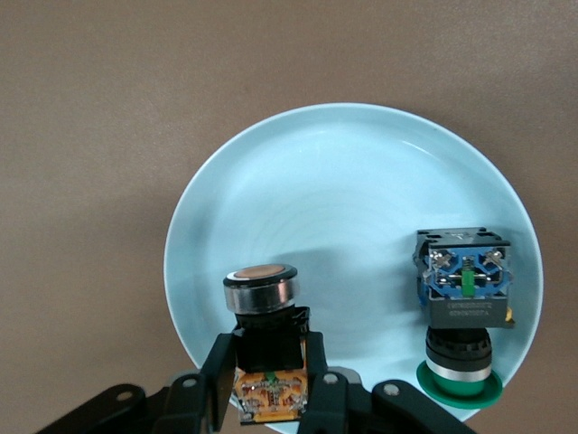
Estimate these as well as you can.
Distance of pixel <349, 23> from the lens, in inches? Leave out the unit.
6.3
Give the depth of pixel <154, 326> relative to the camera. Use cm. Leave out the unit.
22.3
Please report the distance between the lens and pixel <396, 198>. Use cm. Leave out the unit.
17.2
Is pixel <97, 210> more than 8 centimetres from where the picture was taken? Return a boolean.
true
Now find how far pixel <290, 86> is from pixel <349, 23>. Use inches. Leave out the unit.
1.5
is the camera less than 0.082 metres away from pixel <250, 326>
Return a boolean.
false
